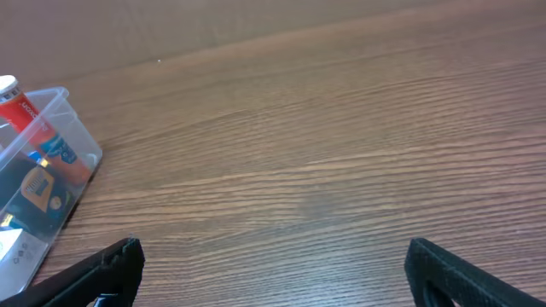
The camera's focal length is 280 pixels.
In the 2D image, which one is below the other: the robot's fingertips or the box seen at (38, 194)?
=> In the 2D image, the robot's fingertips are below the box seen at (38, 194).
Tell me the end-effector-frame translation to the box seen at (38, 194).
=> In the gripper's own frame, the offset from the fingertips to the box seen at (38, 194) is 24.0 centimetres to the left, 8.6 centimetres down and 16.5 centimetres forward.
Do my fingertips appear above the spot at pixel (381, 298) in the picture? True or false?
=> True.
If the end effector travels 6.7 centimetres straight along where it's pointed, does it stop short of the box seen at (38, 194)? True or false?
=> true
